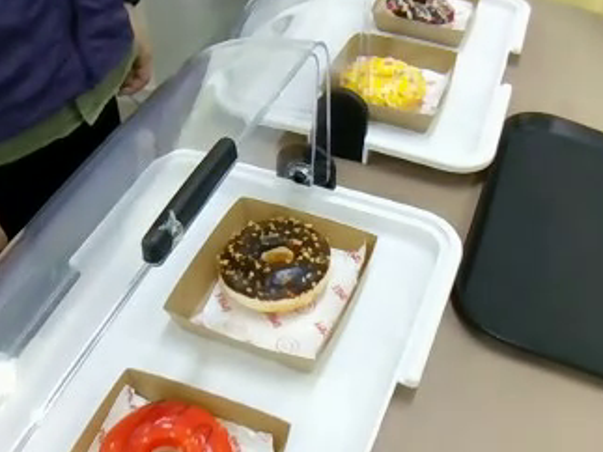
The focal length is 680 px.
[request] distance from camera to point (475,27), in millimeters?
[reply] 909 millimeters
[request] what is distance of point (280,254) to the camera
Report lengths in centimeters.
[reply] 56.1 centimeters
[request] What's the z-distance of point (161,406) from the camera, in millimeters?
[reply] 442 millimeters
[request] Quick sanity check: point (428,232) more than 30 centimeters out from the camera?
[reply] yes
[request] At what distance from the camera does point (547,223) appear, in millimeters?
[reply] 641 millimeters
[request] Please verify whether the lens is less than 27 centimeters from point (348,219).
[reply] no
